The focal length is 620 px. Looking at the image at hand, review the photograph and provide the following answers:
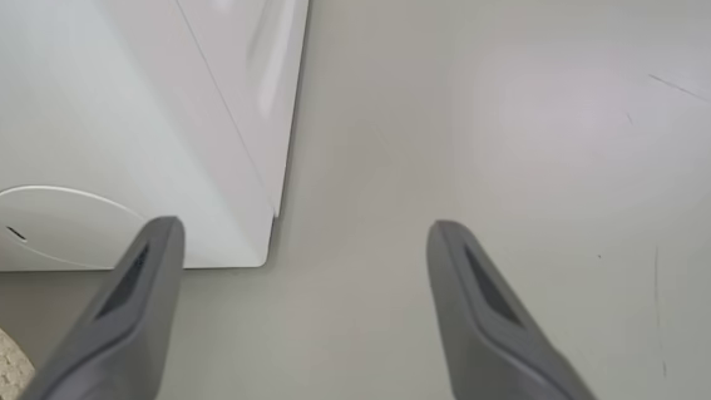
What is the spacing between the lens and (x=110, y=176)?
0.315 m

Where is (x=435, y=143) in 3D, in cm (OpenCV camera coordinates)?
(5.8, -4.1, 45.4)

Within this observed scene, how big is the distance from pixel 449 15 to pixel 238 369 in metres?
0.328

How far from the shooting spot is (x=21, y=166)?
1.017 ft

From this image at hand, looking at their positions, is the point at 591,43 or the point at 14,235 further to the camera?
the point at 591,43

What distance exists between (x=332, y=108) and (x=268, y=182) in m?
0.114

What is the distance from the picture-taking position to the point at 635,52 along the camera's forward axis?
46.9 centimetres

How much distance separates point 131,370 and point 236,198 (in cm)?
26.7

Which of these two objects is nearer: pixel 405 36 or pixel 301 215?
pixel 301 215

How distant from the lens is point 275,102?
1.387ft

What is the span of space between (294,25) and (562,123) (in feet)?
0.695

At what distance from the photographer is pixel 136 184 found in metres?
0.320

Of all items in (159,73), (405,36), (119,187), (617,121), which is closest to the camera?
(159,73)

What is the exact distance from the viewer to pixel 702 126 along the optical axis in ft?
1.398

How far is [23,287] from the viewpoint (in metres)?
0.437

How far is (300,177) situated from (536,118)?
17.2 cm

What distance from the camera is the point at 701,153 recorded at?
1.362ft

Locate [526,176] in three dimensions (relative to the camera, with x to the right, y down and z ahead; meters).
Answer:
(0.113, -0.017, 0.428)

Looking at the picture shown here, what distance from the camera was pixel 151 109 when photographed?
26.8 centimetres

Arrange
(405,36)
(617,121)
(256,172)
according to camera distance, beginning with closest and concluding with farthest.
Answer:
(256,172), (617,121), (405,36)

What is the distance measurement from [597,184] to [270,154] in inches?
8.25

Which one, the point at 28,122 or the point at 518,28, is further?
the point at 518,28

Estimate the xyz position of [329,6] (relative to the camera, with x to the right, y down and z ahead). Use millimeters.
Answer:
(-22, -176, 558)
